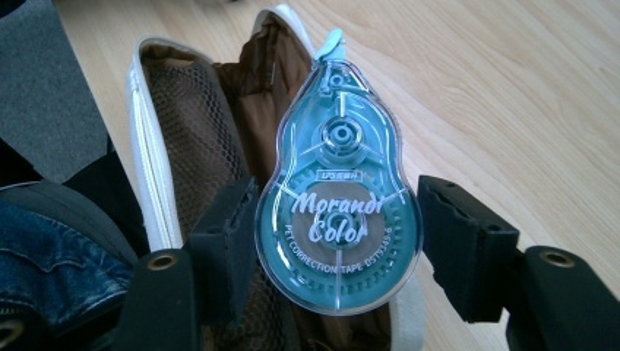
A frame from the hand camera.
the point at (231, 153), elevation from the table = 5.8 cm
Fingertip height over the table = 12.7 cm
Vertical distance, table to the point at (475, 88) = 0.0 cm
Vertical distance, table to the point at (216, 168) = 6.2 cm
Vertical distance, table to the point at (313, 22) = 0.0 cm
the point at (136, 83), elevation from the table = 9.7 cm
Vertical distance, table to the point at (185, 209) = 7.2 cm
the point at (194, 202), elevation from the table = 7.0 cm
